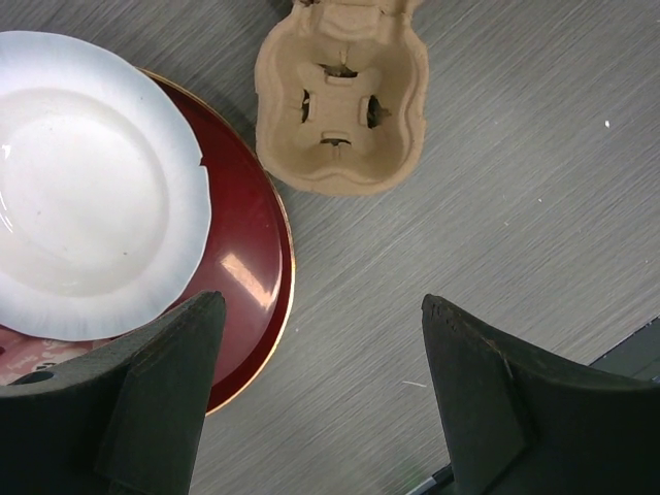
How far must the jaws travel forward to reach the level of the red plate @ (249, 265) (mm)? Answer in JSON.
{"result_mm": 123}
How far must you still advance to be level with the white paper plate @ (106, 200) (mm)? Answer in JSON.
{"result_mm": 142}
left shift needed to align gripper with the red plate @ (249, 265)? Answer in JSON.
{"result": true}
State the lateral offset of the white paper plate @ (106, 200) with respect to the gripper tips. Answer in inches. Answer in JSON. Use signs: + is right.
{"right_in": -6}
